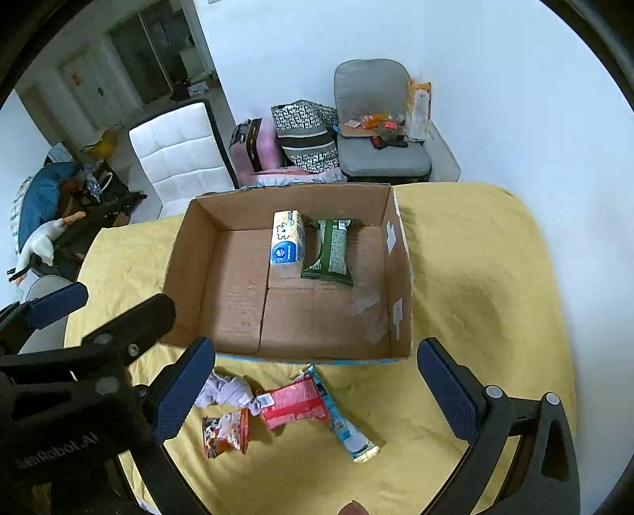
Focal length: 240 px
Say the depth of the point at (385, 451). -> 27.3cm.
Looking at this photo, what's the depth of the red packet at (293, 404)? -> 29.3cm.
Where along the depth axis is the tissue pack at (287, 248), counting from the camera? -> 35.8cm.
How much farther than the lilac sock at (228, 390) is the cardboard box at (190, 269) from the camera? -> 6.5cm.
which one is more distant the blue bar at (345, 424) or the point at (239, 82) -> The point at (239, 82).
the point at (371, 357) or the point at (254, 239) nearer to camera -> The point at (371, 357).
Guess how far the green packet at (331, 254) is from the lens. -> 36.1cm.
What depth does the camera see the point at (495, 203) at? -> 40.8cm.
